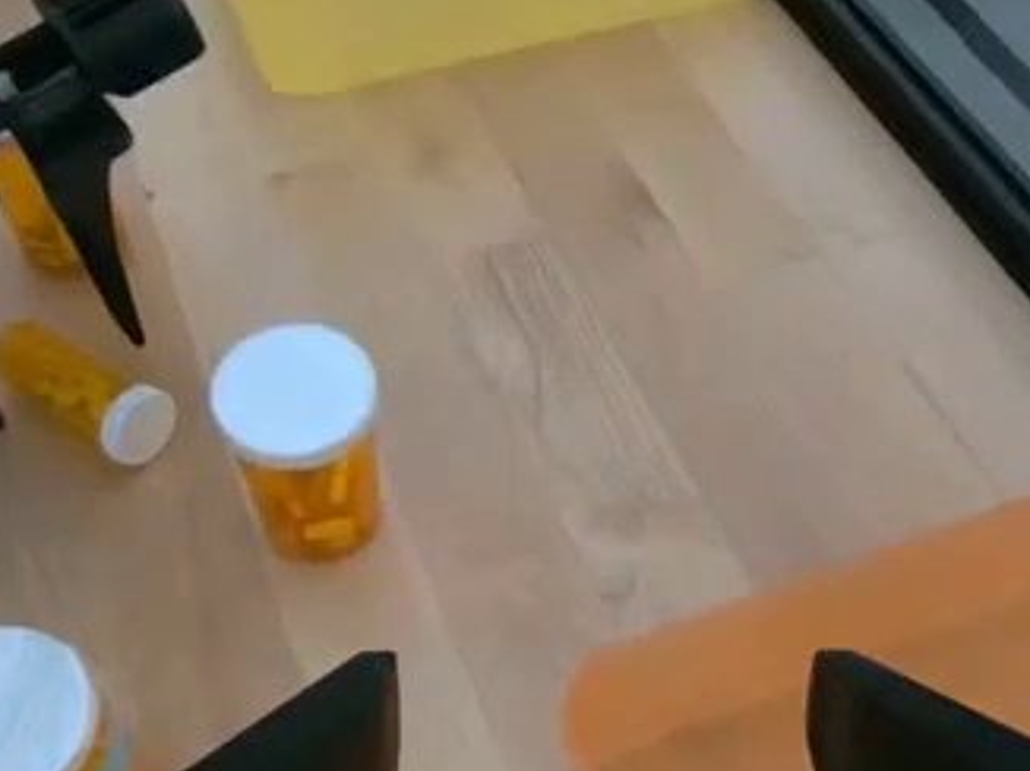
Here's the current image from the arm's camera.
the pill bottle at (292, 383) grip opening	1.5 in
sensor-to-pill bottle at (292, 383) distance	10.8 in
